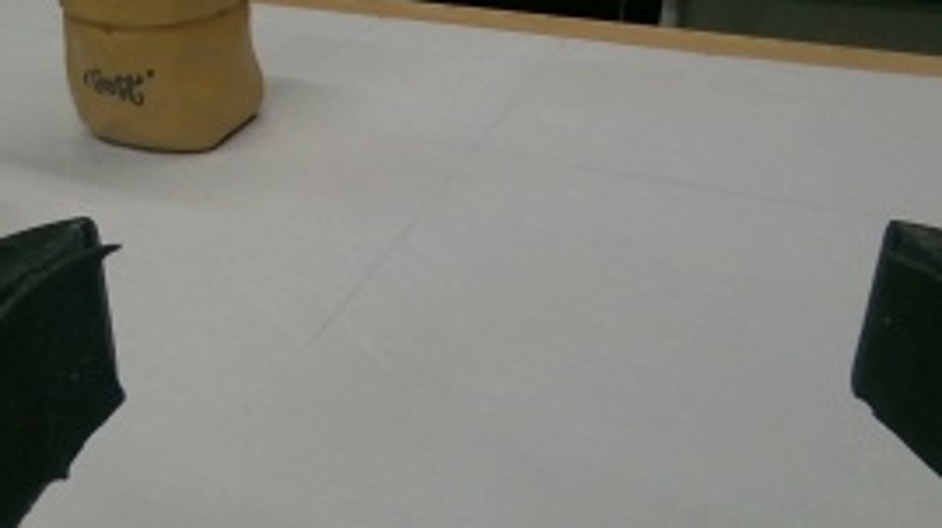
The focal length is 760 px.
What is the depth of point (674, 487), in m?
0.181
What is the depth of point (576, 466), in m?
0.187
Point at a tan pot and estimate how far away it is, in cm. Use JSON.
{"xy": [159, 50], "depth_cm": 30.5}
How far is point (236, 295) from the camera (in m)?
0.247
